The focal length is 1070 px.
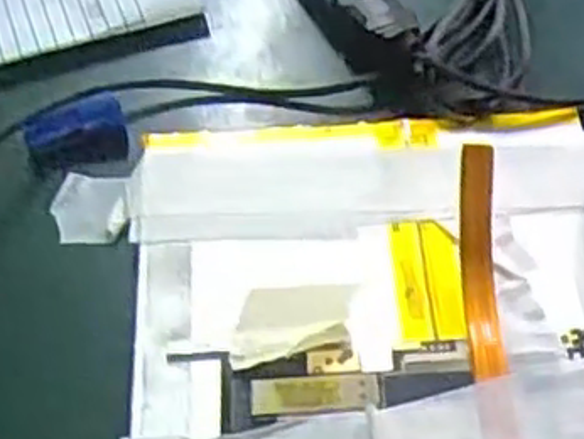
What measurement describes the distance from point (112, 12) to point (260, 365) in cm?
12.1

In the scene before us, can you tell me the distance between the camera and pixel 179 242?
25.1 centimetres

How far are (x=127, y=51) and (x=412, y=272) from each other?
108 mm

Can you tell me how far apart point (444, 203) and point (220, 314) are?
0.059 meters

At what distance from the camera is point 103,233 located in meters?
0.257

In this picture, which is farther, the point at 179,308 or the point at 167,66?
the point at 167,66

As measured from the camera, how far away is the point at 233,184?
261 millimetres

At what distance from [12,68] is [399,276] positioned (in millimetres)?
122

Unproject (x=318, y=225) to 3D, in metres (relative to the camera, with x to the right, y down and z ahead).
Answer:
(0.006, 0.001, 0.252)

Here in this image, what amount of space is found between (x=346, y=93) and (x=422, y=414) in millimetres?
97

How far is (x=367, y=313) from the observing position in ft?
0.775

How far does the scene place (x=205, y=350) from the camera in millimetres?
233

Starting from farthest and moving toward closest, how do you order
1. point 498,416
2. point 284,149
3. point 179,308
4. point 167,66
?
point 167,66
point 284,149
point 179,308
point 498,416

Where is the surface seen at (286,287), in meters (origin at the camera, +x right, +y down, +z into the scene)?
(-0.001, 0.015, 0.243)

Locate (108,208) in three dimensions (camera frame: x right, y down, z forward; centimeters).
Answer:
(-4.4, -0.3, 26.3)

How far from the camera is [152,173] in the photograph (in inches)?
10.40

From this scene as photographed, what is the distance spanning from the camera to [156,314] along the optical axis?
0.239 metres

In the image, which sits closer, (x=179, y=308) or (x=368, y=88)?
(x=179, y=308)

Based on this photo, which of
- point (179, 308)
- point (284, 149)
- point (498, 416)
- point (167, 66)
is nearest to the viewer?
point (498, 416)

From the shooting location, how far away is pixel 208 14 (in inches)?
11.87

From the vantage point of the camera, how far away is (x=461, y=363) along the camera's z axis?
0.736 feet

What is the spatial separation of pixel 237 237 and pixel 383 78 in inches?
2.39

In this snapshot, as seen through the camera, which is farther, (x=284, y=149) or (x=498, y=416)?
(x=284, y=149)
